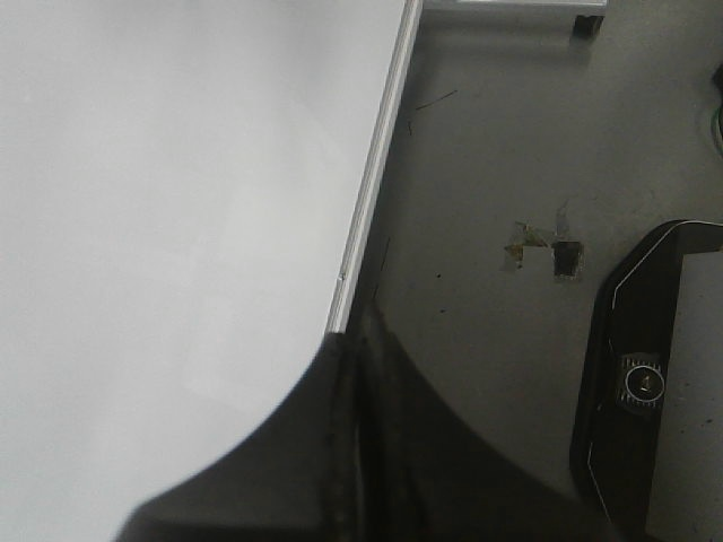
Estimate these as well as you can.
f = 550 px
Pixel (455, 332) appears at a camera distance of one hundred centimetres.
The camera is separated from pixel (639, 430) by seventy-six centimetres.
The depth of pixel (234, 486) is six centimetres.
